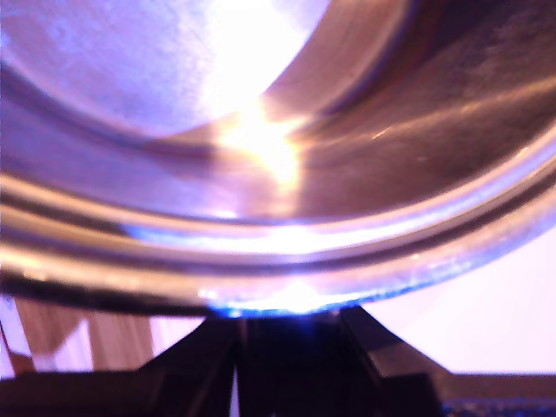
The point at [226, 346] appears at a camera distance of 3 in.
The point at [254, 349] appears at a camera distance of 4 in.
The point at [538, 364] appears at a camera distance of 16 in.
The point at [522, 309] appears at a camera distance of 16 in.
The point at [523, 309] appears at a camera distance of 16 in.
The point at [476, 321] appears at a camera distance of 17 in.
